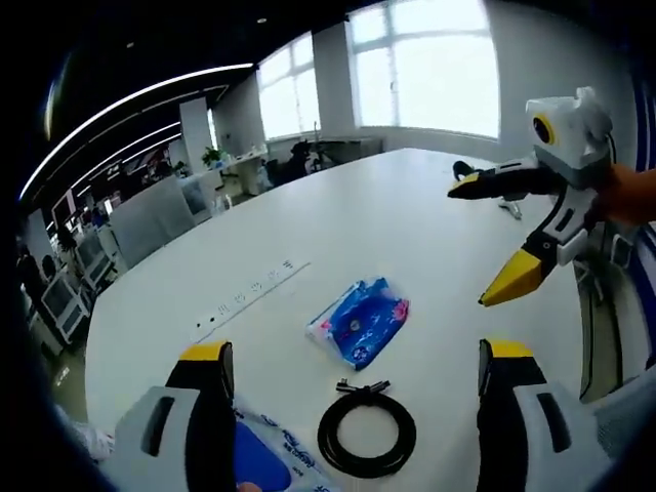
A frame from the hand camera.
From this vantage point, how far off is the white counter @ <410, 236>?
50.3 cm.
The spot at pixel <446, 373> and the blue tissue pack @ <359, 321>: which of them is farther from the lens?
The blue tissue pack @ <359, 321>.
Find the distance between the spot at pixel <332, 253> and the camera.
47.5 cm.
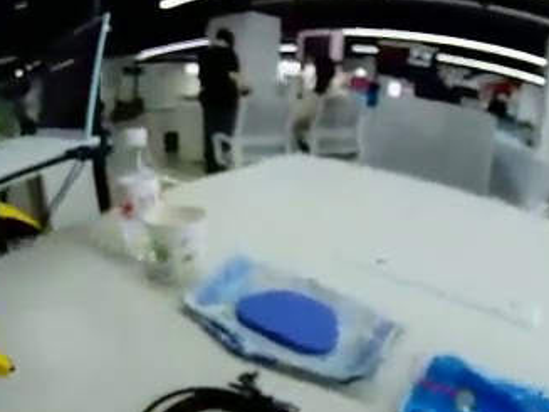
From this vantage point, how far off is the spot at pixel <131, 71>?
503.9 cm.
The spot at pixel <477, 113> and the spot at pixel <59, 44>: which of them is farther from the lens?
The spot at pixel <477, 113>.
Find the distance between the spot at pixel <7, 89> and the camera.
377.6 cm.
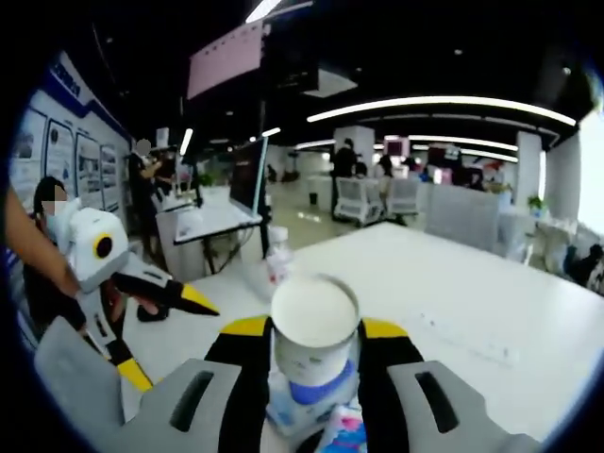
From this vantage point, how far off is the spot at pixel <216, 70>?
48.0 cm.
The spot at pixel <390, 192> and the white paper cup @ <313, 330>: which of them is farther from the lens?
The spot at pixel <390, 192>.
Find the distance between the spot at pixel <374, 243> and the camera.
76.6 cm.
